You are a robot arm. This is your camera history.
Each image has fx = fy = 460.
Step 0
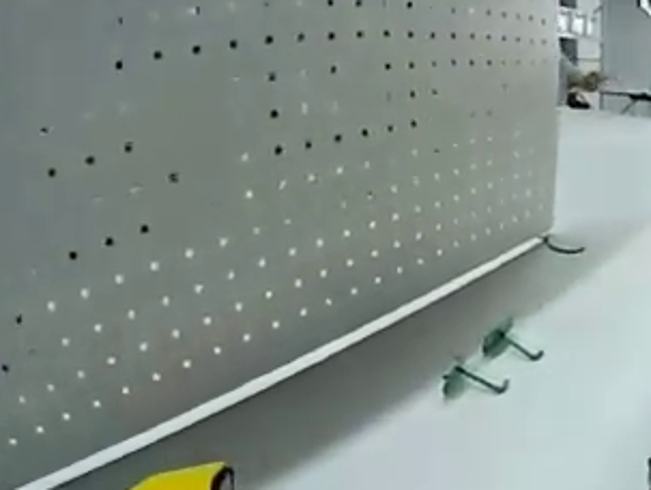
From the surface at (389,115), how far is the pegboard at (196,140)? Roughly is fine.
My estimate is 16 centimetres.

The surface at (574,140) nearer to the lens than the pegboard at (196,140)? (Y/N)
N.

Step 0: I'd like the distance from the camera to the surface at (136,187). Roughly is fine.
Close to 27 centimetres.

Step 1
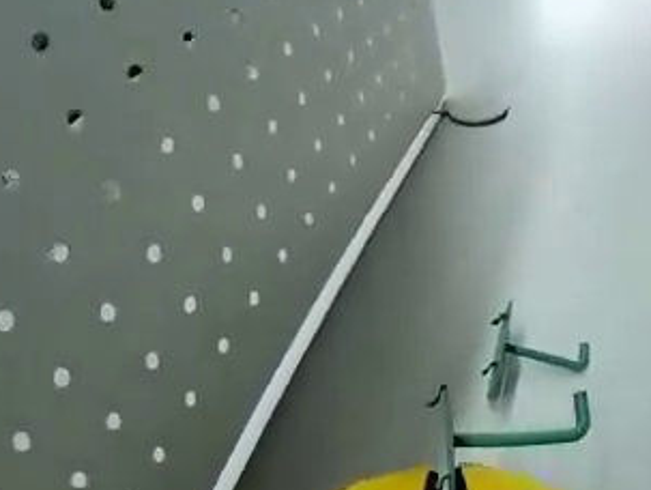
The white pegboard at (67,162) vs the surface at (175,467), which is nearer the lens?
The white pegboard at (67,162) is closer to the camera.

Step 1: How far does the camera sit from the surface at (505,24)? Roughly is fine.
That's 52 centimetres.

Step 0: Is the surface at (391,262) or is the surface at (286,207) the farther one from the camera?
Looks like the surface at (391,262).

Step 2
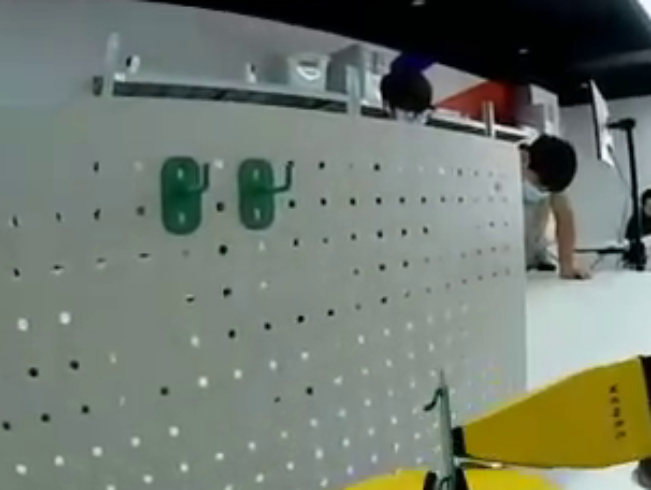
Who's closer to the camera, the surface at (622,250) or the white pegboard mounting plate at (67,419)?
The white pegboard mounting plate at (67,419) is nearer.

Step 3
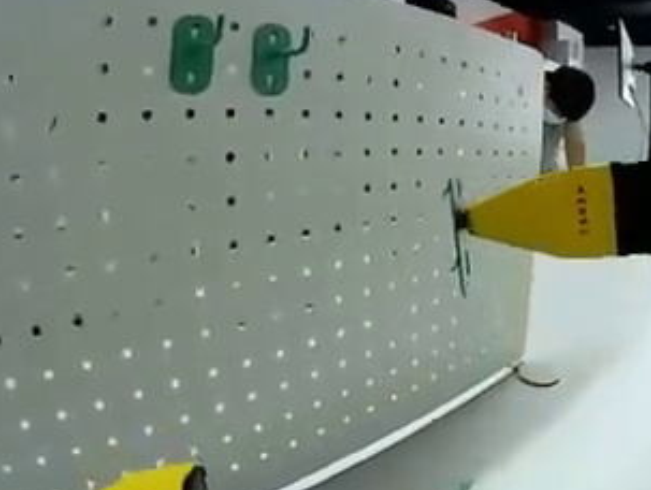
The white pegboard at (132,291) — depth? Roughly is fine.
Its depth is about 24 centimetres.

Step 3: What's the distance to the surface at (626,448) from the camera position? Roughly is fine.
Depth: 32 centimetres.

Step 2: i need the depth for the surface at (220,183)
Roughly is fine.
It's roughly 27 centimetres from the lens.

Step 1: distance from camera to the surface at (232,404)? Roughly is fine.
It's 19 centimetres away.

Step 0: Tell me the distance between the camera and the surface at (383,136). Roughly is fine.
Roughly 36 centimetres.

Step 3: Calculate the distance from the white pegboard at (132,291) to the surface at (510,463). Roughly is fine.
Straight line: 33 centimetres.

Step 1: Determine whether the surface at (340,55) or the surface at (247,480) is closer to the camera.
The surface at (247,480) is closer.

